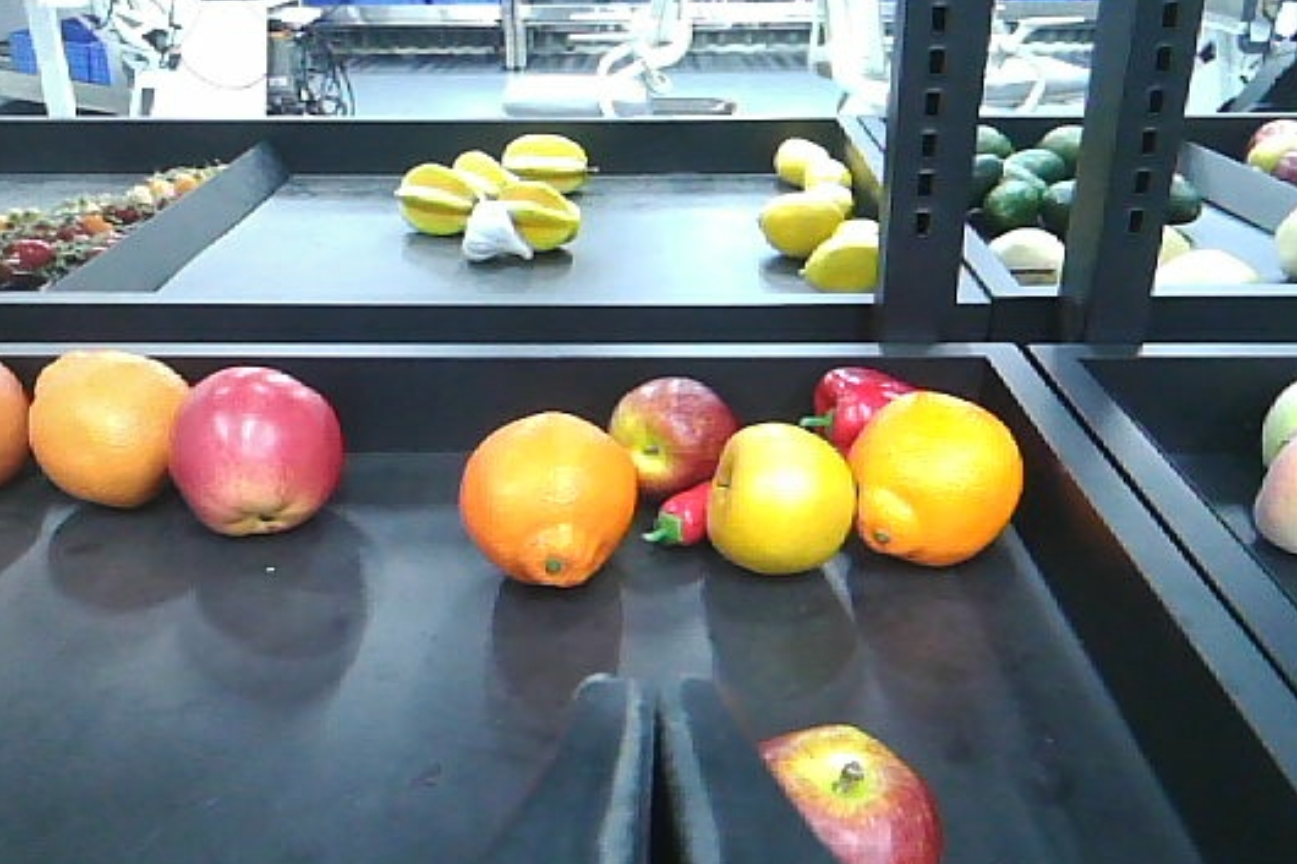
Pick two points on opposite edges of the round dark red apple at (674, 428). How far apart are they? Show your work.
True size ≈ 6.8 cm
Edge pixels: (648, 382), (702, 478)
Apparent size = √((702 - 648)² + (478 - 382)²) = 110 px
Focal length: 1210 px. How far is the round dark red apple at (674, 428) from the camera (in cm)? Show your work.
Depth = focal length × true size / apparent size = 1210 × 6.8 / 110 = 74.8 cm
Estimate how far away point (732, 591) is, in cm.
66.5
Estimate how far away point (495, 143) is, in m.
1.56
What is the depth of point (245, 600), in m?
0.66
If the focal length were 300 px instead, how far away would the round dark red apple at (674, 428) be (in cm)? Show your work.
Depth = focal length × true size / apparent size = 300 × 6.8 / 110 = 18.5 cm
